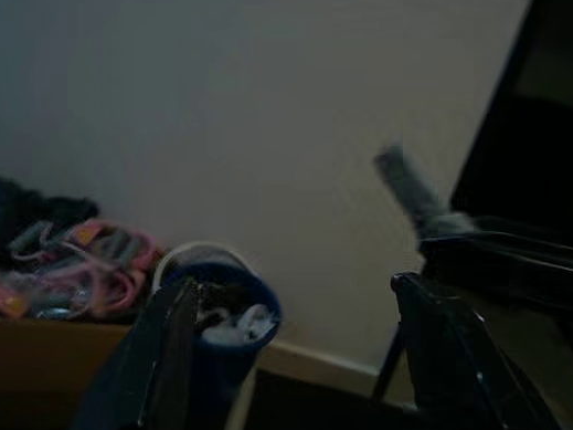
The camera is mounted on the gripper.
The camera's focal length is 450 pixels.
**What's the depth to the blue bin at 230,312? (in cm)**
97 centimeters, roughly.

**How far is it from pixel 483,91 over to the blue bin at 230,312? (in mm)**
They're about 675 millimeters apart.

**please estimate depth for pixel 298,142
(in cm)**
Roughly 94 centimeters.

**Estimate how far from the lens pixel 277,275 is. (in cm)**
Its depth is about 107 centimeters.

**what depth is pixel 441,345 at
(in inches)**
Roughly 3 inches from the viewpoint.

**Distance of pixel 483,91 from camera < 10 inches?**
No

